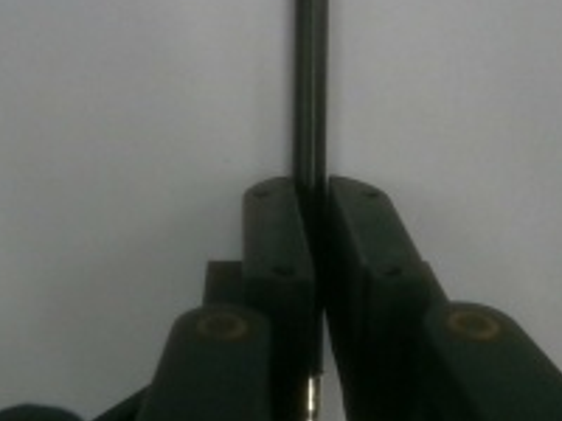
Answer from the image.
Input: Point to a thin black rod, then give the depth in m. Answer 'n/a' if you can't see it.
Output: (310, 18), 0.11 metres
Input: So how far away from us is the spot at (71, 374) in this picture?
Output: Approx. 0.11 metres.
Input: ok so the spot at (271, 209) and the spot at (271, 94), which one is further away from the camera in this shot
Output: The spot at (271, 94).
